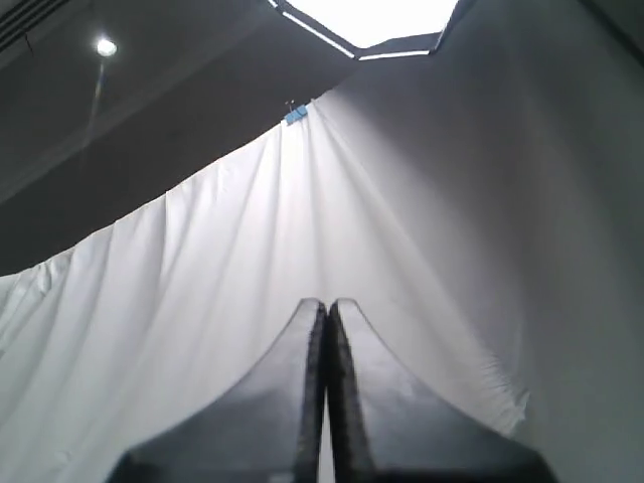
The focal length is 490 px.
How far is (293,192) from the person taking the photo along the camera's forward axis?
101.7 cm

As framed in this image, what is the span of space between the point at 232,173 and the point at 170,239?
188 mm

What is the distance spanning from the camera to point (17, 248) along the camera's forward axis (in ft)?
7.308

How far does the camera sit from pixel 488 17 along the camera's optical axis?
3.132 feet

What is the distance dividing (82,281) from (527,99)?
93.8 cm

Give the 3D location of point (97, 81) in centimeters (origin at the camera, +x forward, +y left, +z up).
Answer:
(234.6, 104.8, 65.9)

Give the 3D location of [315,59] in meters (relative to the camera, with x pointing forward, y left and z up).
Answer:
(2.105, 0.022, 0.684)

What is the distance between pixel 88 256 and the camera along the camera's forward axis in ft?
3.427

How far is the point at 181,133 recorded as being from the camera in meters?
2.184

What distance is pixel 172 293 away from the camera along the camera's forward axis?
990 millimetres

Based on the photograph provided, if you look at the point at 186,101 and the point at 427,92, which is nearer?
the point at 427,92

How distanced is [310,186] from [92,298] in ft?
1.631

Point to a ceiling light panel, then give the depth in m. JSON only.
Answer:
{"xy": [372, 19], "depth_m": 0.744}

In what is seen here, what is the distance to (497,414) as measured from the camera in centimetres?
82.6

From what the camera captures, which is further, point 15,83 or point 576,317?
point 15,83

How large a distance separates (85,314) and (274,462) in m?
1.072

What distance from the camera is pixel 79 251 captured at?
3.465 ft

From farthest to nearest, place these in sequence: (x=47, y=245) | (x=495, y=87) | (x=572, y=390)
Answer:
(x=47, y=245), (x=495, y=87), (x=572, y=390)
